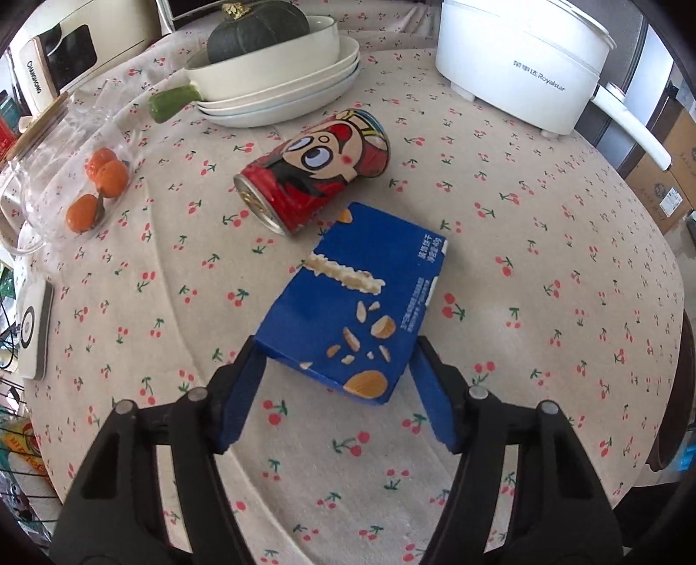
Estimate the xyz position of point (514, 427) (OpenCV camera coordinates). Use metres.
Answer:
(0.055, 0.048, 0.059)

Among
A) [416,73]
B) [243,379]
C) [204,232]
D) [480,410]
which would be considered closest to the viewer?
[480,410]

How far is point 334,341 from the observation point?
101 millimetres

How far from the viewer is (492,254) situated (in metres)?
0.140

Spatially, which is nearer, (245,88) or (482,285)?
(482,285)

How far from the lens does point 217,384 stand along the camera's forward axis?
80 millimetres

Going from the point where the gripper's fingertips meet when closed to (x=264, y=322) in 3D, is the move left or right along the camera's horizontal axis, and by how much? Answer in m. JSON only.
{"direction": "left", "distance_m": 0.029}

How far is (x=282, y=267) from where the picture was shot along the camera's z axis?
5.89 inches

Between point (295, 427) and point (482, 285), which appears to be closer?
point (295, 427)

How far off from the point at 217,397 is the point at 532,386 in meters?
0.157

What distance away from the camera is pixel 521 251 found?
0.462ft

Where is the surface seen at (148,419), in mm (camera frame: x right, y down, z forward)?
(-62, 48, 62)

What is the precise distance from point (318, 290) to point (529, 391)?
0.434ft

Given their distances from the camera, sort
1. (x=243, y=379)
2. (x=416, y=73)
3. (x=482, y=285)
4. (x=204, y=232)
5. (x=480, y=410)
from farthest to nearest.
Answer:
(x=416, y=73) → (x=204, y=232) → (x=482, y=285) → (x=243, y=379) → (x=480, y=410)

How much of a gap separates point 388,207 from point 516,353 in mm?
118

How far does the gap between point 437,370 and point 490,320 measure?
6.6 centimetres

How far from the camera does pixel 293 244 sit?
0.156 meters

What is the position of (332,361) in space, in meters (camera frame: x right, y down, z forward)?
(-0.002, 0.033, 0.097)

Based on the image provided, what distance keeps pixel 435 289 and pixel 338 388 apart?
8.0 centimetres

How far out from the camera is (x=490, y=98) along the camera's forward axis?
21.1 centimetres

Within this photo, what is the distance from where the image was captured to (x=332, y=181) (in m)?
0.127

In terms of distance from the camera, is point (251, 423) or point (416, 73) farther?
point (416, 73)

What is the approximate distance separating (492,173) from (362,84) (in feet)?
0.566

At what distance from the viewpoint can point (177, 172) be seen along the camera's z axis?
0.190 m

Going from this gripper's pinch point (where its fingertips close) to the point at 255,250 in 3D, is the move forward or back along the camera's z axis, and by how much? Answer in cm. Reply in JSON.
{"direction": "forward", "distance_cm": 2.4}

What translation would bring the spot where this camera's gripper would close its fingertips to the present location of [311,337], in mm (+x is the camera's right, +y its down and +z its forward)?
(-10, -10, -28)

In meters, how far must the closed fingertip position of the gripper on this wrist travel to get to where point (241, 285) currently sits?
0.062
